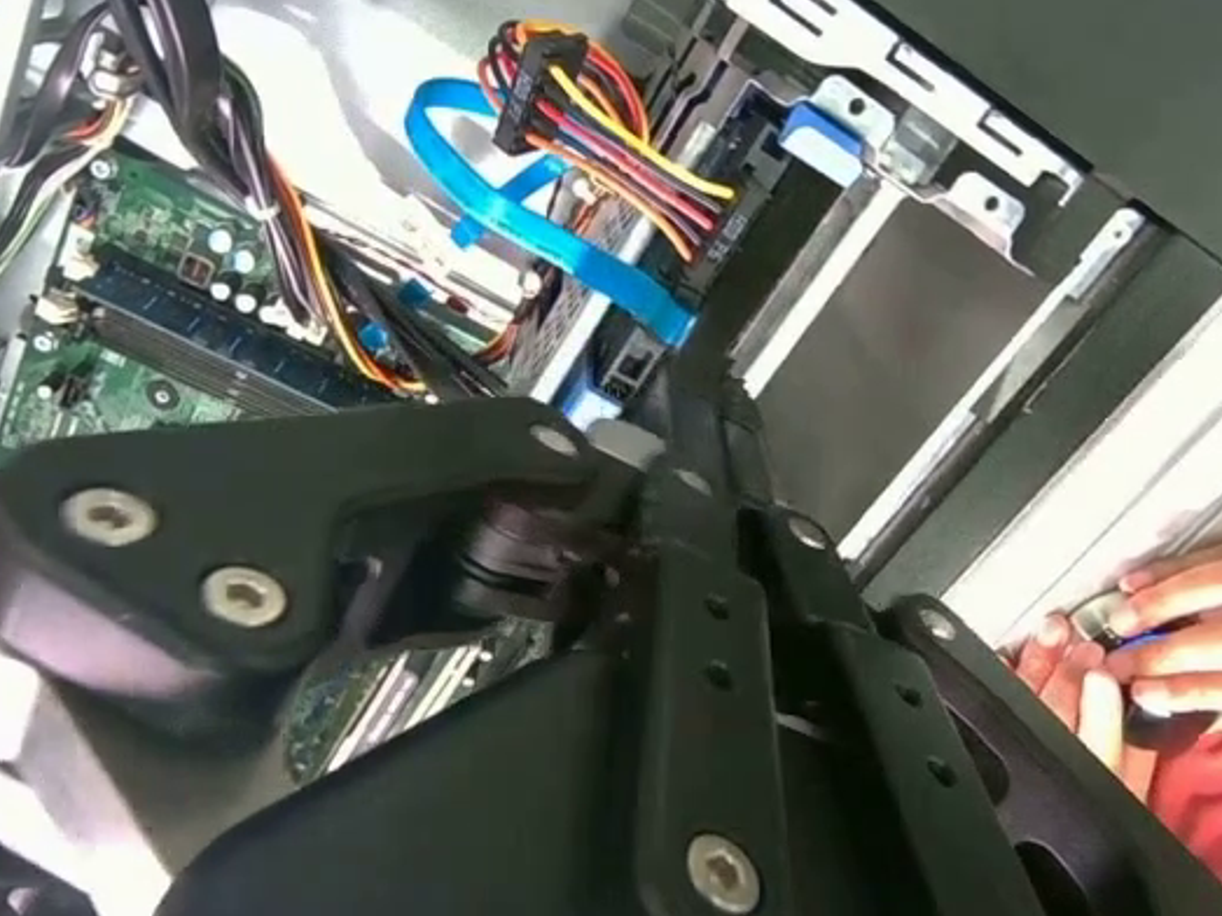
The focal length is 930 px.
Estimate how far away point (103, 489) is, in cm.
7.4
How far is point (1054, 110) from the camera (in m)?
0.167
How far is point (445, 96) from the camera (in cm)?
21.1
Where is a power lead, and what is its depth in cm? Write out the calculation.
Location: (552, 50)
Endpoints: (519, 153), (560, 34)
Apparent size = sqrt((560 - 519)^2 + (153 - 34)^2) = 126 px
True size: about 2.5 cm
Distance = focal length * true size / apparent size = 930 * 2.5 / 126 = 18.5 cm
